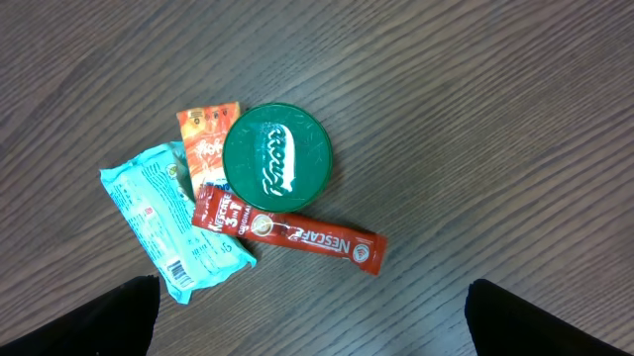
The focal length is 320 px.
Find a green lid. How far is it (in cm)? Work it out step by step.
Pixel: (278, 149)
Endpoints: (238, 119), (315, 196)
Span in pixels = sqrt((315 - 238)**2 + (196 - 119)**2) = 109 px
True span ~ 6.5 cm
Depth = focal length * true span / span in pixels = 320 * 6.5 / 109 = 19.1 cm
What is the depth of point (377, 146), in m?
0.269
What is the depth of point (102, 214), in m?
0.285
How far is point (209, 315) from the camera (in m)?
0.287
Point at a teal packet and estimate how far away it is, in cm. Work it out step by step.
Pixel: (196, 256)
Endpoints: (138, 155), (216, 283)
Span in pixels = sqrt((216 - 138)**2 + (283 - 155)**2) = 150 px
True span ~ 12.3 cm
Depth = focal length * true span / span in pixels = 320 * 12.3 / 150 = 26.2 cm
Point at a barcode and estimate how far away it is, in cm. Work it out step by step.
Pixel: (176, 271)
Endpoints: (172, 264), (187, 286)
Span in pixels = sqrt((187 - 172)**2 + (286 - 264)**2) = 27 px
True span ~ 2.2 cm
Depth = focal length * true span / span in pixels = 320 * 2.2 / 27 = 26.1 cm
